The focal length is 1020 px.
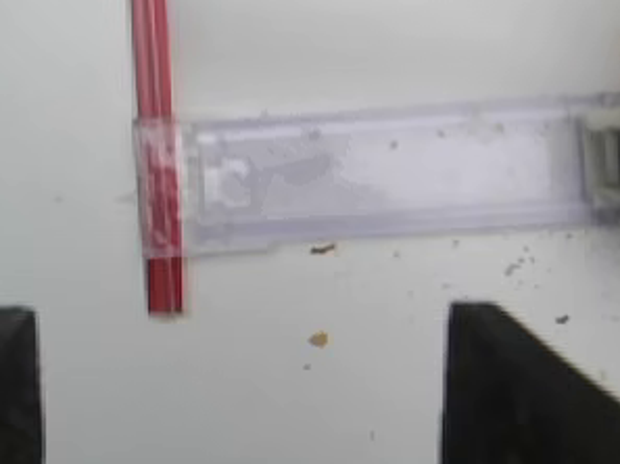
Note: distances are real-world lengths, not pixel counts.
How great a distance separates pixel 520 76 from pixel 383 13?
4.1 cm

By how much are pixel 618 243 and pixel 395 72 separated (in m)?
0.076

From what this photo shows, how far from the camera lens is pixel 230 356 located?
289 mm

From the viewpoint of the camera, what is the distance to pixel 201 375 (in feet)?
0.949

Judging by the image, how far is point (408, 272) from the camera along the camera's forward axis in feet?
0.944

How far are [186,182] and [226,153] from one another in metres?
0.014

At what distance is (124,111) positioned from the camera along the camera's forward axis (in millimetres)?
281

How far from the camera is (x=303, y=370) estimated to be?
0.290 m

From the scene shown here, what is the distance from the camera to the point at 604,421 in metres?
0.092

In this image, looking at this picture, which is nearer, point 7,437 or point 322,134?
point 7,437

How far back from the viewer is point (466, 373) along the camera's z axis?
0.111 meters

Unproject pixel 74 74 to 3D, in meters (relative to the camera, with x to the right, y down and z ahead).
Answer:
(-0.066, -0.044, 0.280)

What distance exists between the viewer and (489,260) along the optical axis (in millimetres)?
288

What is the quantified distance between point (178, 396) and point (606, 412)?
0.683 ft

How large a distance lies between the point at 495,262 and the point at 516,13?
0.224 ft

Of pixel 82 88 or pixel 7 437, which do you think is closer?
pixel 7 437

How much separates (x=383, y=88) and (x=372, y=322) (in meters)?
0.065

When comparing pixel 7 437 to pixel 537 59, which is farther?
pixel 537 59

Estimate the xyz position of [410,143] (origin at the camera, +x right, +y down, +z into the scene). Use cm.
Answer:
(2.8, -2.5, 28.4)

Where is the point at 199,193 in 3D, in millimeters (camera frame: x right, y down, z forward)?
(-31, -11, 284)

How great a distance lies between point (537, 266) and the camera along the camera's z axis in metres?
0.288
